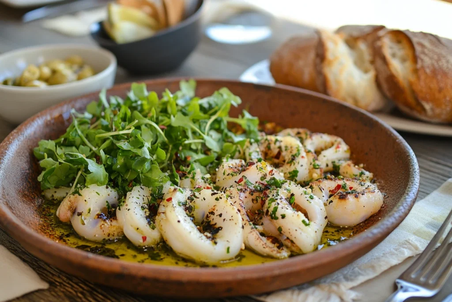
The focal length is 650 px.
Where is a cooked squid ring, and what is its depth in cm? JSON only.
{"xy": [208, 220], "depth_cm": 42.8}
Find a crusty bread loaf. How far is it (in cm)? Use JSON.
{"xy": [332, 65], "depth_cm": 58.7}
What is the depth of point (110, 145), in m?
0.483
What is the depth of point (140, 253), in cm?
42.0
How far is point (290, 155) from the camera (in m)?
0.486
